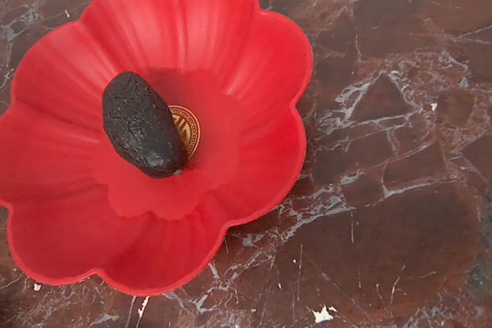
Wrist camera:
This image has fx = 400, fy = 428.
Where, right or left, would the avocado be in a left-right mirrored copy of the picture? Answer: right
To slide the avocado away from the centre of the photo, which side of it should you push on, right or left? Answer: right
